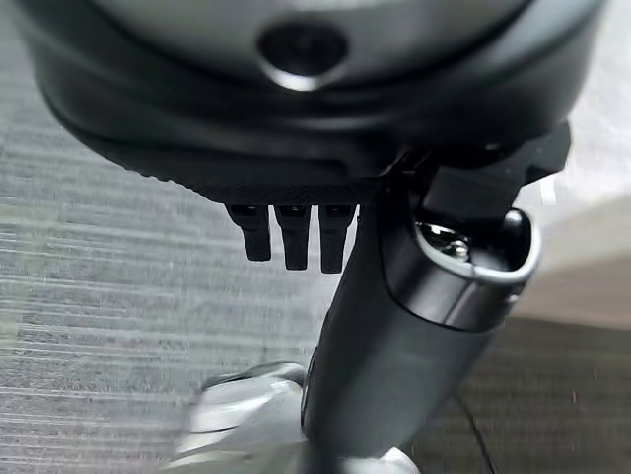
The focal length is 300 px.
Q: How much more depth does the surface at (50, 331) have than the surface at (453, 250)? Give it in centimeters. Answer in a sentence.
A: It's 45.8 centimetres farther away.
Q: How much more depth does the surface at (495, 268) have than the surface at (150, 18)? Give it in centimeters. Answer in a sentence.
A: It's 2.3 centimetres farther away.
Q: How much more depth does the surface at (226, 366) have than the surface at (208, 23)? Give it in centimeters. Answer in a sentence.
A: It's 50.3 centimetres farther away.
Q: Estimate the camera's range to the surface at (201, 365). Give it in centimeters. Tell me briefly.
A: 53.9 centimetres, roughly.
